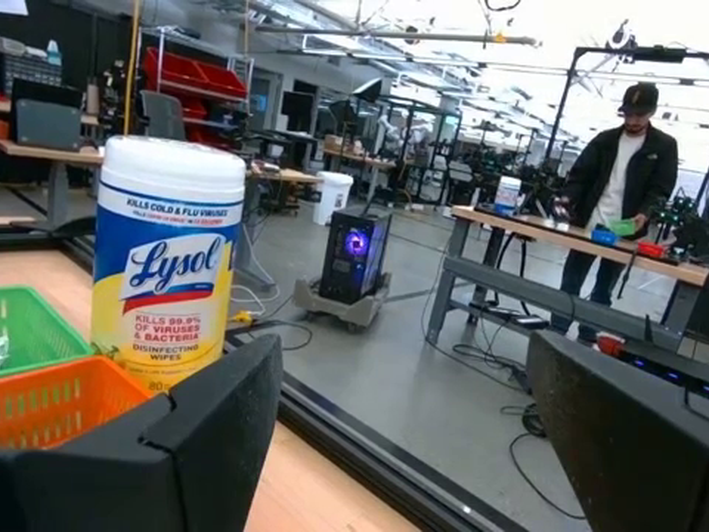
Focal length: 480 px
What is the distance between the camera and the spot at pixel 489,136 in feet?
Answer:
16.0
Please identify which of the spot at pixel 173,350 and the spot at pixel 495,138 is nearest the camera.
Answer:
spot at pixel 173,350
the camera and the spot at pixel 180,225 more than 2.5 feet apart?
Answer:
No.
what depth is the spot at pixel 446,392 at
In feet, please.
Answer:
7.5
